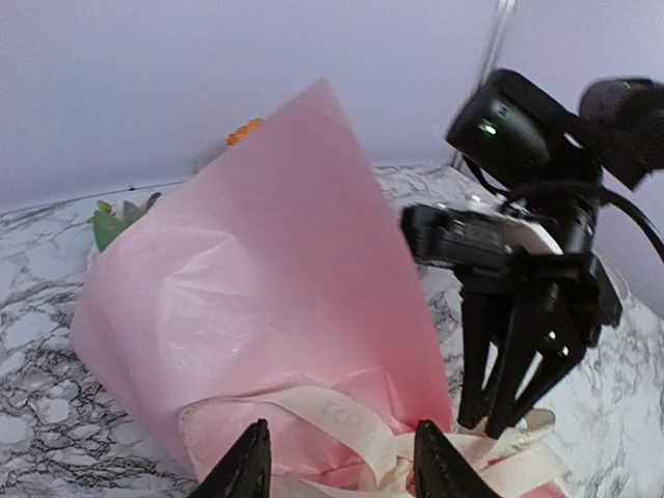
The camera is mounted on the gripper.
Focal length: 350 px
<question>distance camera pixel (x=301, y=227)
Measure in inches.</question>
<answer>Approximately 6.6 in.</answer>
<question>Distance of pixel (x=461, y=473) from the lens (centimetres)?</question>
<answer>Approximately 6.3 cm.</answer>
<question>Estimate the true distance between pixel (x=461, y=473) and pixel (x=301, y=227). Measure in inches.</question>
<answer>Approximately 5.1 in.</answer>
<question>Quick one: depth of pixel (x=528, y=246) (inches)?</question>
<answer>Approximately 6.8 in.</answer>
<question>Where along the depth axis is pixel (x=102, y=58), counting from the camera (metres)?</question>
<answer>Approximately 0.348 m.</answer>
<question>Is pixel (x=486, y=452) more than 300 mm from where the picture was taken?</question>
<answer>No.</answer>
